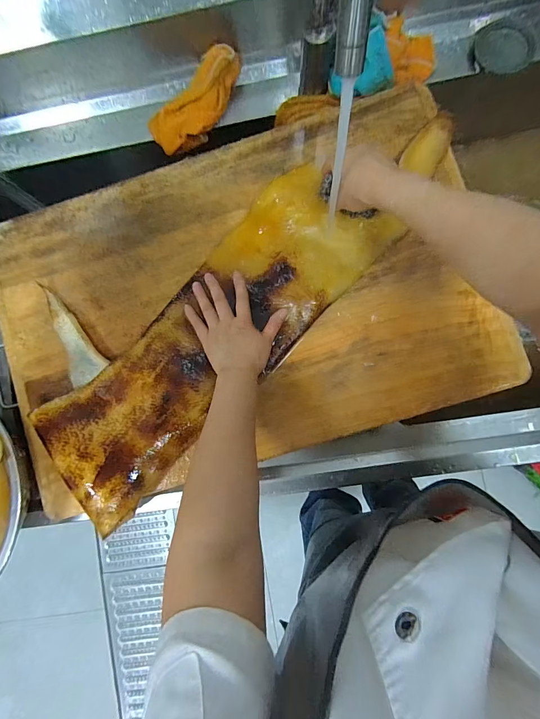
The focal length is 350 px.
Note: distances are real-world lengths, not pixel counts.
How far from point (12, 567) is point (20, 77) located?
5.398 feet

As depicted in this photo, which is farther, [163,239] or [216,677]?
[163,239]

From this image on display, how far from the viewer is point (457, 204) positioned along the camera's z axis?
0.980 ft

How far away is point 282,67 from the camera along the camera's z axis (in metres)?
0.525

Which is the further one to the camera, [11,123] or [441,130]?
[11,123]

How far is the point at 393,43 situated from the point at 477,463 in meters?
0.598

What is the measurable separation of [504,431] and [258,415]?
33.9 centimetres

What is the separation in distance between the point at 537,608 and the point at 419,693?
72 mm

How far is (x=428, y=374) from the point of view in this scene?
0.476 meters

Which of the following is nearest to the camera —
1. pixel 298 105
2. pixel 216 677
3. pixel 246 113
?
pixel 216 677

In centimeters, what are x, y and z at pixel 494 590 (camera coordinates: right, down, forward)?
(11.3, 11.7, 17.7)

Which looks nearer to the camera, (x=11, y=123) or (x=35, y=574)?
(x=11, y=123)

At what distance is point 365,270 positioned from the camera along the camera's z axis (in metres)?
0.483

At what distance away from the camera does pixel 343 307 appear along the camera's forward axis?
482mm

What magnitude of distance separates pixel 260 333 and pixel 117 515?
0.298 meters

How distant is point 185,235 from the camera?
50.4 centimetres

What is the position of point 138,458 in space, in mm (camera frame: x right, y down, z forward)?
(-170, 128, 452)

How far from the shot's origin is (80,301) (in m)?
0.513

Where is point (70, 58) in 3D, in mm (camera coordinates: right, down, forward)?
(-285, -430, 498)

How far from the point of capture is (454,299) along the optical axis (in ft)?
1.545

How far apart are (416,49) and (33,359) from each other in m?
0.727

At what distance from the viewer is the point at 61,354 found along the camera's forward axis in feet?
1.672

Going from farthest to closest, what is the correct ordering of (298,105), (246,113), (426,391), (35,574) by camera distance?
(35,574)
(246,113)
(298,105)
(426,391)
